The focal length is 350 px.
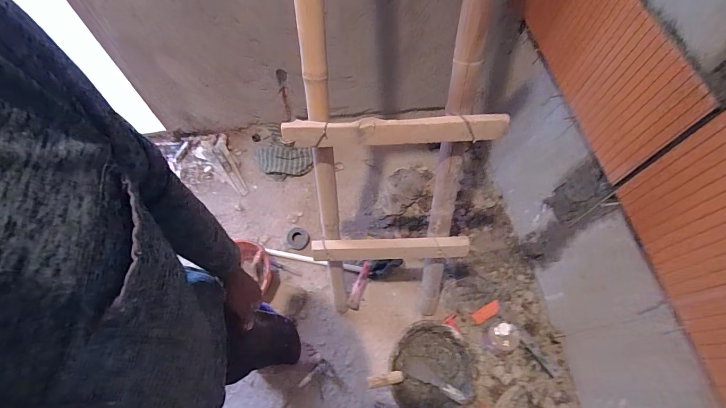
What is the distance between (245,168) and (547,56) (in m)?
1.323

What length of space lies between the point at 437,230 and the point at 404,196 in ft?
1.675

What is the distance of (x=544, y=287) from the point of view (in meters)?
1.323

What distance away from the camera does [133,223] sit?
218mm

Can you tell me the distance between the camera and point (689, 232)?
73.9cm

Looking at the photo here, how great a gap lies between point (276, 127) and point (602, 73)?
135.2 centimetres

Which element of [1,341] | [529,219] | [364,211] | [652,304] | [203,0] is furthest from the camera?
[364,211]

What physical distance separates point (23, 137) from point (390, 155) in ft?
5.192

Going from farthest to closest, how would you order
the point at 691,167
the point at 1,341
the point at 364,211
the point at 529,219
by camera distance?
the point at 364,211 → the point at 529,219 → the point at 691,167 → the point at 1,341

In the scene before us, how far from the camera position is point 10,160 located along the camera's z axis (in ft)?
0.528

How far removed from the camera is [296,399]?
1.229 metres

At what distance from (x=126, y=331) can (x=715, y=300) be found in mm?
979

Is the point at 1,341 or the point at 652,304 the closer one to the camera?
the point at 1,341

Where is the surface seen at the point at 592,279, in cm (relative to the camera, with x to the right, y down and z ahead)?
(71.7, 23.5, 108.6)

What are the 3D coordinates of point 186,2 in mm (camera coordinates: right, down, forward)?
(-614, -703, 1213)

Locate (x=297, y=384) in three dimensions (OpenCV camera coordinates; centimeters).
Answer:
(-23.3, 64.6, 124.5)

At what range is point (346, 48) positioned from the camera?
1.470 meters

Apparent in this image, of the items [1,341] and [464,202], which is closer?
[1,341]

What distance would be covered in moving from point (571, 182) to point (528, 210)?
290 millimetres

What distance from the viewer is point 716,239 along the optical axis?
68.4 centimetres

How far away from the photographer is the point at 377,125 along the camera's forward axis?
75.2 centimetres

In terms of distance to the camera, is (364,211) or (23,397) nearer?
(23,397)

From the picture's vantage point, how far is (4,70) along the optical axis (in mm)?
165
